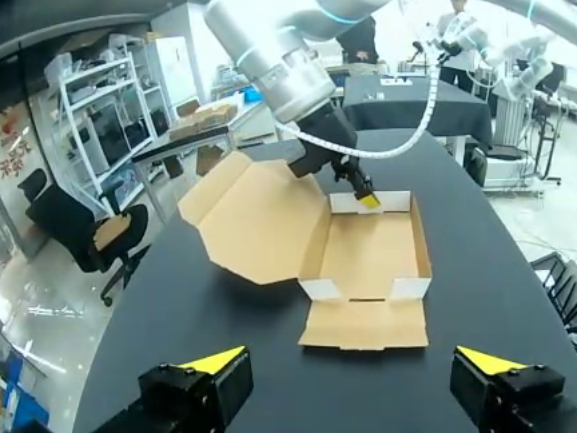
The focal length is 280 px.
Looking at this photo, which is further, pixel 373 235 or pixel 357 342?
pixel 373 235

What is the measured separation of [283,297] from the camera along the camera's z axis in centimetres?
37.6

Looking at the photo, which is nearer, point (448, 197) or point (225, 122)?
point (448, 197)

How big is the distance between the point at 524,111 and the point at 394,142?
1.54 metres

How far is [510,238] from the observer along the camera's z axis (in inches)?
13.63

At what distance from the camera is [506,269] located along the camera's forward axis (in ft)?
0.99

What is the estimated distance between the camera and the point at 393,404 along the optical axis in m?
0.22

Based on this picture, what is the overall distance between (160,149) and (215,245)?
150.9cm

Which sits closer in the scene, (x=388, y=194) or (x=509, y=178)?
(x=388, y=194)

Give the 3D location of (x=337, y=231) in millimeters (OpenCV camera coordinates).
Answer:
(81, 25, 461)

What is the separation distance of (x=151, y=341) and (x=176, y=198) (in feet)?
8.50

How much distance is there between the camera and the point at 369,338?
0.28 meters

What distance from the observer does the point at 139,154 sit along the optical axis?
163.5 centimetres

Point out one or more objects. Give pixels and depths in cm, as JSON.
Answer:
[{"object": "box", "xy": [365, 253], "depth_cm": 40.3}]

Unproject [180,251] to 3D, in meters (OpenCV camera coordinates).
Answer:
(-0.221, 0.064, 0.540)

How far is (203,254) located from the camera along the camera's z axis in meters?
0.51

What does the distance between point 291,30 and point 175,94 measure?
3922 millimetres

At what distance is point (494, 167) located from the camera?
4.695ft
